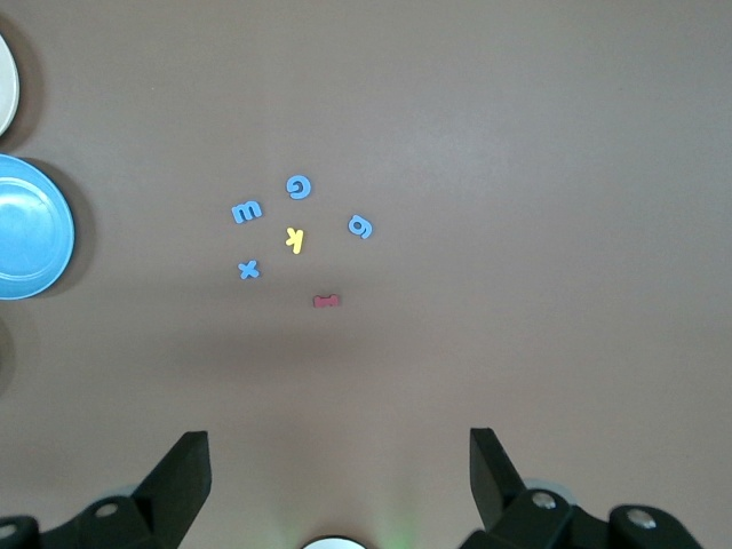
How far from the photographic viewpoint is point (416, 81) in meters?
0.587

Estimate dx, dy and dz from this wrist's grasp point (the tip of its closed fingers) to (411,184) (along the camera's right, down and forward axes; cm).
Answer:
(6.9, -18.6, 44.6)

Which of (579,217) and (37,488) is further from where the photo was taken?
(37,488)

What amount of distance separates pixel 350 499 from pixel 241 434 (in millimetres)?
198

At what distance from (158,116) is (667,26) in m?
0.685

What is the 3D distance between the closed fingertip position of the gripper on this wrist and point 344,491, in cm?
59.1

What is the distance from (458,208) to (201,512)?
613 mm

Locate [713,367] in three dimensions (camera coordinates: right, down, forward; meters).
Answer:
(0.511, 0.136, 0.650)

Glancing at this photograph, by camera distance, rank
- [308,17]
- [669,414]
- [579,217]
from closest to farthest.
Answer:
[308,17] → [579,217] → [669,414]

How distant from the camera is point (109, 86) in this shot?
0.590m

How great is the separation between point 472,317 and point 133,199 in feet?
1.668

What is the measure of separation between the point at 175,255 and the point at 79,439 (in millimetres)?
332

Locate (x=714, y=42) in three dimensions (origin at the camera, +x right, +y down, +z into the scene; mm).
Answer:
(453, -306, 577)

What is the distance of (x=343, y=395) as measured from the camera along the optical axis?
66.0cm

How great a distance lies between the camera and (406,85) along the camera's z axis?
1.930ft

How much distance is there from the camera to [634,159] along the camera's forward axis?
602 millimetres

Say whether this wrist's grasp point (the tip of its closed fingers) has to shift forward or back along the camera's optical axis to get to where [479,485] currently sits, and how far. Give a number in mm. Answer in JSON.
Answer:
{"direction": "back", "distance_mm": 29}

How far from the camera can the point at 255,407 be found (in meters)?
0.665

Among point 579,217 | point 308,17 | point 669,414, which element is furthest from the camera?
point 669,414

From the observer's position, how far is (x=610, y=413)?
2.176 ft

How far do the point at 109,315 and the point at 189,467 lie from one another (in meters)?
0.605

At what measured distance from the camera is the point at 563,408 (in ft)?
2.173

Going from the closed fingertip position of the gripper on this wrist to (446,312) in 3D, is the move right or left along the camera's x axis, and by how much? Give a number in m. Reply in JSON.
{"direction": "right", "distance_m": 0.123}

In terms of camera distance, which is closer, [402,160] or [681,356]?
[402,160]

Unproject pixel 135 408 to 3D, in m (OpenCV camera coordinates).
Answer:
(-0.353, 0.201, 0.666)

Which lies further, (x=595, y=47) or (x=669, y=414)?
(x=669, y=414)

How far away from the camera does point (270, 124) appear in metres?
0.597
